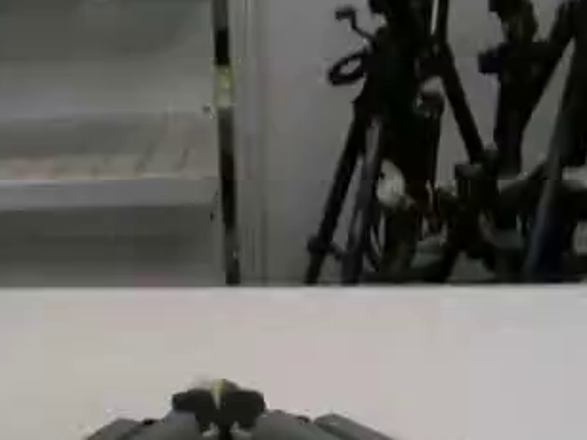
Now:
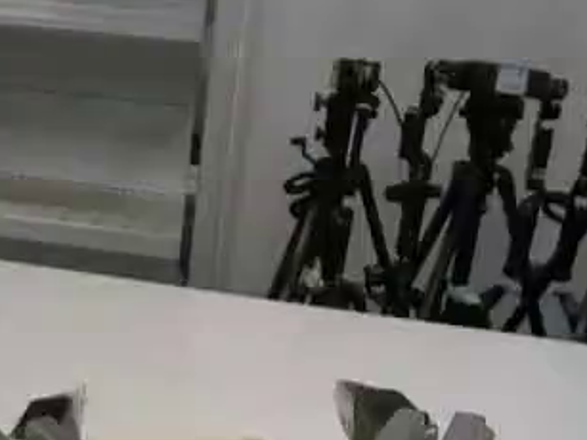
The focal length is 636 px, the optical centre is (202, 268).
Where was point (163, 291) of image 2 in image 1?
[236, 303]
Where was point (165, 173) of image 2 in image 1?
[183, 83]
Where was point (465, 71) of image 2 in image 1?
out of view
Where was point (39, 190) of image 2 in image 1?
[24, 136]
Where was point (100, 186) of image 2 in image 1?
[98, 116]
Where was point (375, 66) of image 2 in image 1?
out of view
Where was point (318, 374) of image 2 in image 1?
out of view
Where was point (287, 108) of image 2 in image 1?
out of view
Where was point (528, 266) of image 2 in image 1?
out of view
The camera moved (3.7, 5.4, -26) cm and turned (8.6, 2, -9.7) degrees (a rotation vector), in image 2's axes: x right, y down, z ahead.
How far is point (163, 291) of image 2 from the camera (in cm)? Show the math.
In image 1: (236, 303)
Lens distortion: small
Without the rotation = (236, 303) rotated by (-8.6, -2, 9.7) degrees = (200, 403)
Parallax in y = 403 − 291 = 112 px
Pixels from centre = 403 − 268 = 135 px
Depth = (focal length × move down − pixels from centre × move ahead) ÷ parallax = (636 × 5.4 − 135 × (-26)) ÷ 112 = (3434.4 − (-3510)) ÷ 112 = 6944.4 ÷ 112 = 62.0 cm
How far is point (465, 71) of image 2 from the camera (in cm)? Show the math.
In image 1: out of view, so can't triangulate
Depth by eye ≈ 110.3 cm
